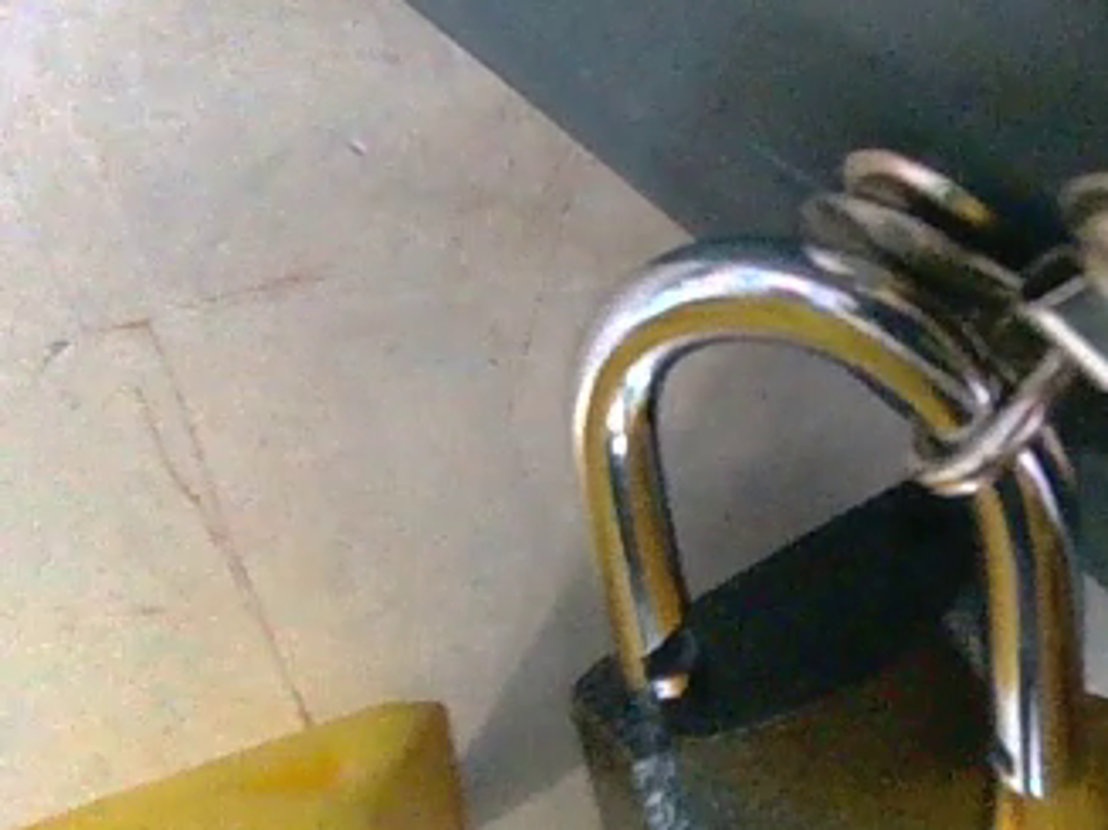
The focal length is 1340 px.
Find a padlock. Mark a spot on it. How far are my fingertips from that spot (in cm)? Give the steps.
Where the fingertips would meet: at (723, 770), depth ≈ 9.3 cm
Padlock: at (797, 747), depth ≈ 7.6 cm
Forward = object depth − fingertip depth = 7.6 − 9.3 = -1.7 cm
Right of the fingertips ≈ 0.4 cm
Down from the fingertips ≈ -0.8 cm
Distance = √(forward² + right² + down²) = √((-1.7)² + 0.4² + (-0.8)²) = 1.9 cm
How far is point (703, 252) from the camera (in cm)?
6.5
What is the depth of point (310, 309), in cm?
9.2
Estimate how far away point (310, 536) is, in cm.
9.2
